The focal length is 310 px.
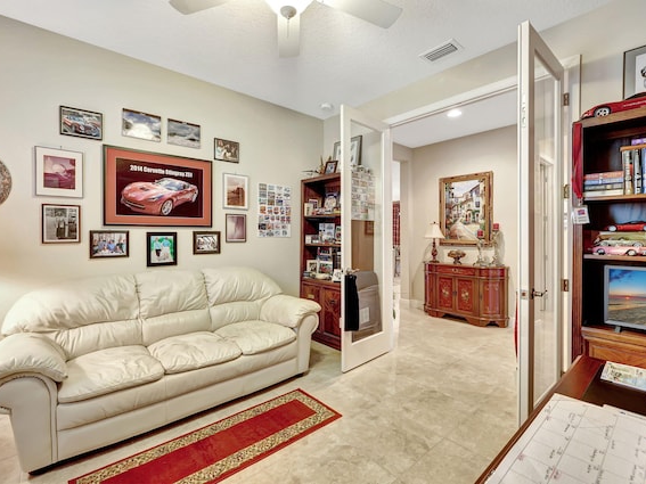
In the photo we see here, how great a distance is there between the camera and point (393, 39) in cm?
253

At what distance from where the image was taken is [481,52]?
8.96 ft

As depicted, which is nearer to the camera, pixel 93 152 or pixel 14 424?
pixel 14 424

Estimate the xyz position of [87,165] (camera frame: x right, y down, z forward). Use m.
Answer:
(-1.98, -0.64, 2.57)

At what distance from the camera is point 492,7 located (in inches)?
87.0

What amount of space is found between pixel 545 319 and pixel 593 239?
0.62m

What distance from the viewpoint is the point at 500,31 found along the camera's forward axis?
246cm

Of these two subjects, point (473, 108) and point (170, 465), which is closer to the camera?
point (170, 465)

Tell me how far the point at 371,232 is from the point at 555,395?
2356mm

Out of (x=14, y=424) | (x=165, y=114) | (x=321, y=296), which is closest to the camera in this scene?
(x=14, y=424)

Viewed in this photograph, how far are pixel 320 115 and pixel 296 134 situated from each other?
463mm

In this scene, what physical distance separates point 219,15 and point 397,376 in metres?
3.25

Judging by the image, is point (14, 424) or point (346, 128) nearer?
point (14, 424)

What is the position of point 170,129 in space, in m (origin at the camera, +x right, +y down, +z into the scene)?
(-1.49, -1.10, 2.99)

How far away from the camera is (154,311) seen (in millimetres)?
2621

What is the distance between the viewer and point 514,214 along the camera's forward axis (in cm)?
454

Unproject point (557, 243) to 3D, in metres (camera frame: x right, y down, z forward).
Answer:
(1.64, 0.01, 2.23)

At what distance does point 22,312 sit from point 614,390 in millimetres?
3182

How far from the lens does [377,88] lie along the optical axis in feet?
11.2

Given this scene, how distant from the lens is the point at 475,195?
4913 millimetres

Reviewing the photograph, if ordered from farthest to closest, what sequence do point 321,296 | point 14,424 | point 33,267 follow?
1. point 321,296
2. point 33,267
3. point 14,424

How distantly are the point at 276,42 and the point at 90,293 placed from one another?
250cm

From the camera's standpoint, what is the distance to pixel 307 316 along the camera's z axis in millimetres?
2831
